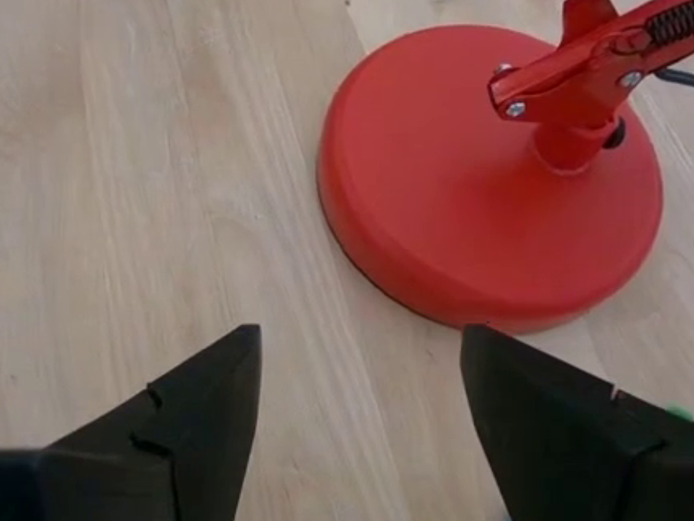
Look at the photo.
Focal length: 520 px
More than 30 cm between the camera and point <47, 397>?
no
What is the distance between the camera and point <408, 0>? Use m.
The camera is 0.287 m from point <408, 0>.
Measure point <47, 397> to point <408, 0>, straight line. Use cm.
Close to 26.2 cm.
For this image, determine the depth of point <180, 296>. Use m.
The depth is 0.204 m.
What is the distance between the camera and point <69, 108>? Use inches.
Close to 9.1 in.
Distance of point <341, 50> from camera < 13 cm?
no
